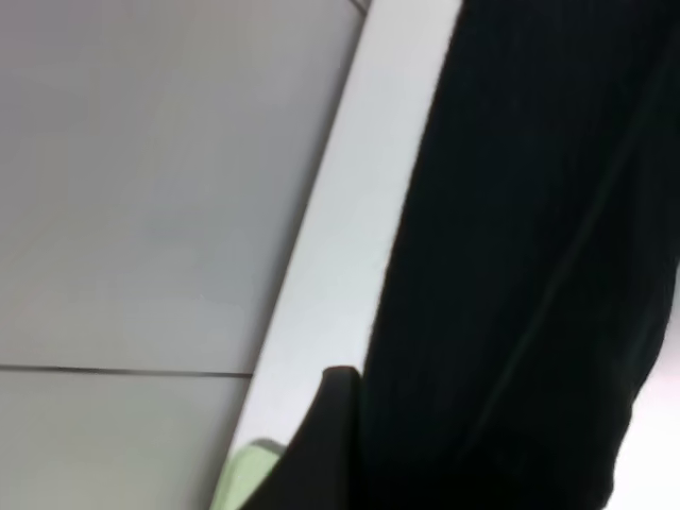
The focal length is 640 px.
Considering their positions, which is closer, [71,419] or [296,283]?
[71,419]

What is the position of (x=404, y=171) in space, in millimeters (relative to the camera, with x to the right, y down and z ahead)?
(62, -76, 608)

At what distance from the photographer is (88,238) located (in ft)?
1.601

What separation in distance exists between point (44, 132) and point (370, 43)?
34.3 centimetres

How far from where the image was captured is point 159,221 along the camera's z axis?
1.743ft

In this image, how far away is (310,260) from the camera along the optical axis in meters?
0.648

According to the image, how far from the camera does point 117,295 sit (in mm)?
522

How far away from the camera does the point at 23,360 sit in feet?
1.571

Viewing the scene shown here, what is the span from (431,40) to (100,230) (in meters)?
0.351

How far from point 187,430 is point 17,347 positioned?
201 mm

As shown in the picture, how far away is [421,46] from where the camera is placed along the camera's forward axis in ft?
2.052

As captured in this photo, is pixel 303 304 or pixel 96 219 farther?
pixel 303 304

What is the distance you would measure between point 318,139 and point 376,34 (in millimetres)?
123

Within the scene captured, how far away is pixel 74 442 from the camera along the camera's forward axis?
52.9 cm

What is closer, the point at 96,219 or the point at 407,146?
the point at 96,219

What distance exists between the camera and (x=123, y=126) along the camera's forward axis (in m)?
0.483

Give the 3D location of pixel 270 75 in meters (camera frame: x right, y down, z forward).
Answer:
(-0.061, -0.156, 0.577)

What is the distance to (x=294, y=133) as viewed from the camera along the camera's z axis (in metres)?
0.618

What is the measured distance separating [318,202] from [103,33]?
26.8 centimetres

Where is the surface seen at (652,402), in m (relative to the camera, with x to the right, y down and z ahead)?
(0.224, 0.107, 0.466)

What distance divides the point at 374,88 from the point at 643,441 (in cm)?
39.3
